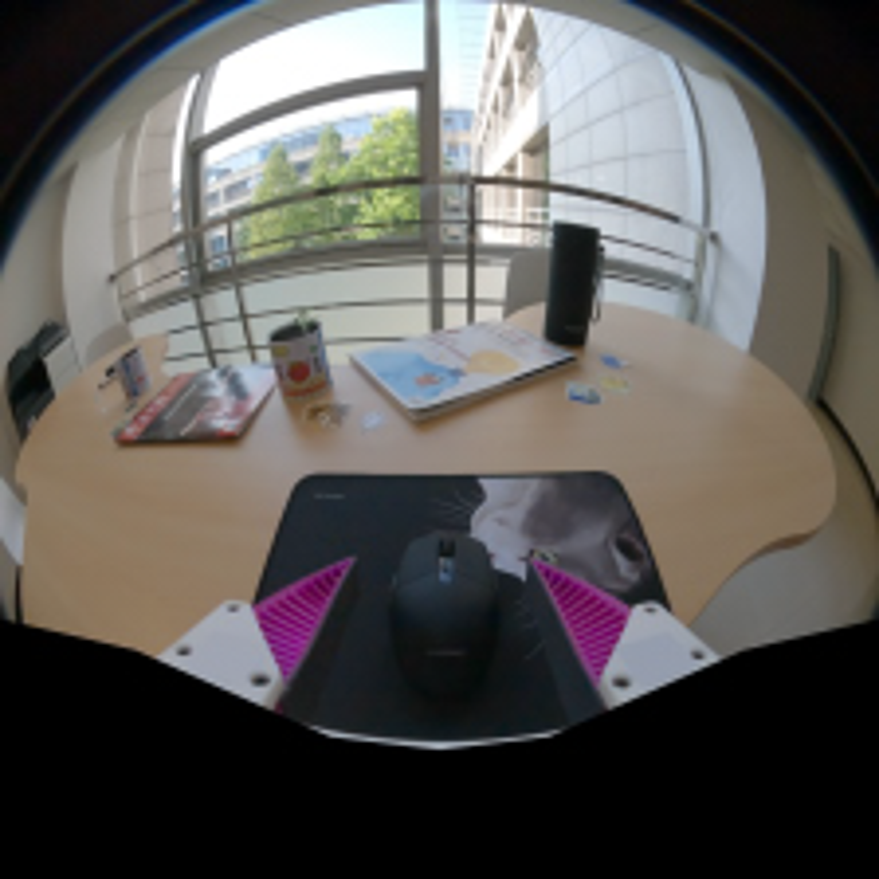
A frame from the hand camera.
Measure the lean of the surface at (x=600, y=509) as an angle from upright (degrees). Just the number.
89

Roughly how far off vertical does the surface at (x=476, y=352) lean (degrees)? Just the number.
89

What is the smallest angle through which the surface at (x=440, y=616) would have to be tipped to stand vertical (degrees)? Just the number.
85

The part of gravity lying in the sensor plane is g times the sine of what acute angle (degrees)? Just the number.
52

